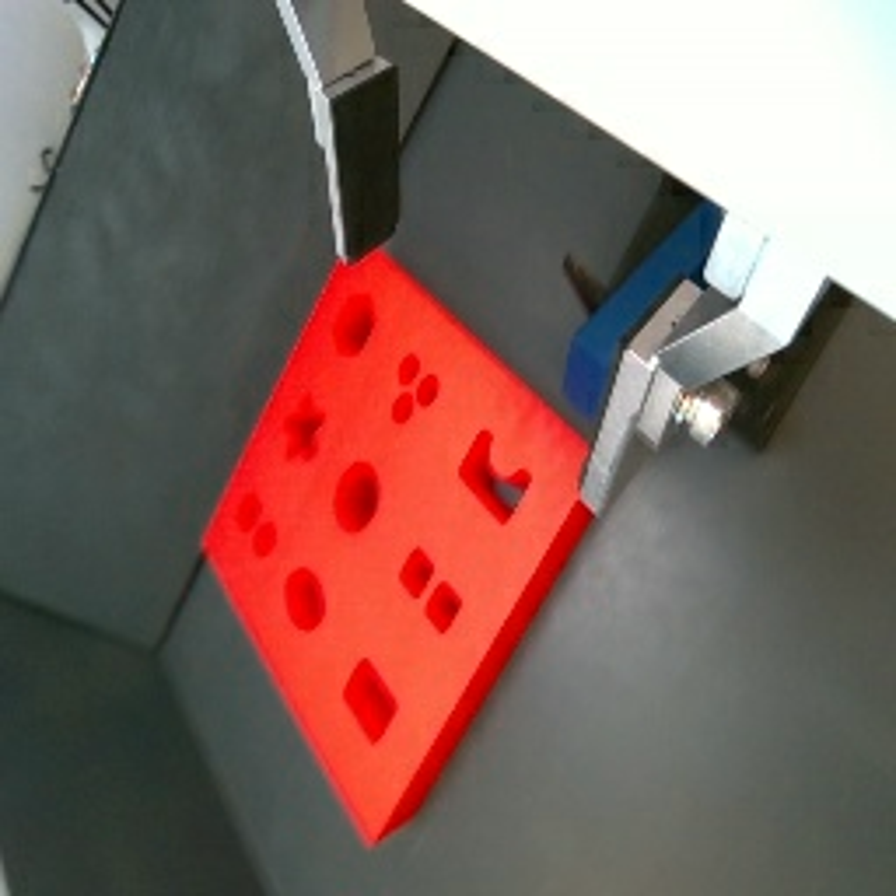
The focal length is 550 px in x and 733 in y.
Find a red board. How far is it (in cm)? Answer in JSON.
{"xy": [400, 509], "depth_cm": 36.3}
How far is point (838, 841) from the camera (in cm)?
27.3
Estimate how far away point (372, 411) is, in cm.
38.4
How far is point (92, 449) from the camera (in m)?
0.47
